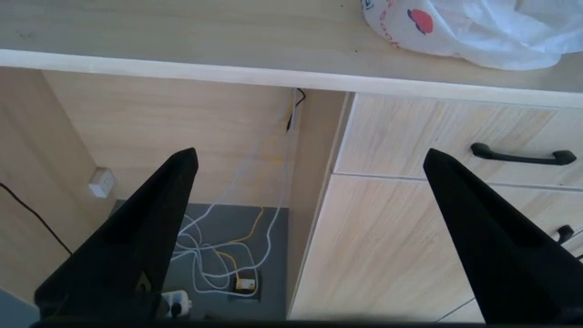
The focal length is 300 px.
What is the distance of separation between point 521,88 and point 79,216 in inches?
48.73

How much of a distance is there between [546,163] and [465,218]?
0.376 m

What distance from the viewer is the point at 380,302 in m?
0.787

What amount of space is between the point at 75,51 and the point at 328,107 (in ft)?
1.003

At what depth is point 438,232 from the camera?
1.736 feet

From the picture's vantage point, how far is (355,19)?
0.386 metres

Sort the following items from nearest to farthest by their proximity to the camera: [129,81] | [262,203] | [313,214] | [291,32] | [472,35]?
[472,35] < [291,32] < [313,214] < [129,81] < [262,203]

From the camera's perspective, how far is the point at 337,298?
76.5 centimetres

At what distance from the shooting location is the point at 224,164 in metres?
1.060

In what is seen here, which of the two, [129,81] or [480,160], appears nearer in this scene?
[480,160]

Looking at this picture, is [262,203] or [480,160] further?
[262,203]

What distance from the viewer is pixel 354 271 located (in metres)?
0.648

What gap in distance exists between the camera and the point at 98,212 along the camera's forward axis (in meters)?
1.128

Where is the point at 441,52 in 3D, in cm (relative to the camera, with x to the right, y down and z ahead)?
(15.6, -12.4, 31.0)

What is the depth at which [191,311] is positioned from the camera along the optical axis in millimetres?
1014

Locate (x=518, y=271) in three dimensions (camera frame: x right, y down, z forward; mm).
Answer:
(59, 26, 77)

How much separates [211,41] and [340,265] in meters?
0.492

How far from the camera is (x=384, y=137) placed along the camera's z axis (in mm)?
361

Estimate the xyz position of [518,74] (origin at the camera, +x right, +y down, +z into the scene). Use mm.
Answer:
(251, -108, 328)

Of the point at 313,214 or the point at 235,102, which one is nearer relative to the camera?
the point at 313,214

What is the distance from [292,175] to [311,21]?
758mm

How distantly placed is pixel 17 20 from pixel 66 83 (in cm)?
60.0

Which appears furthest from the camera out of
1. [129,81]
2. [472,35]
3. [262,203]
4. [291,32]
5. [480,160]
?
[262,203]
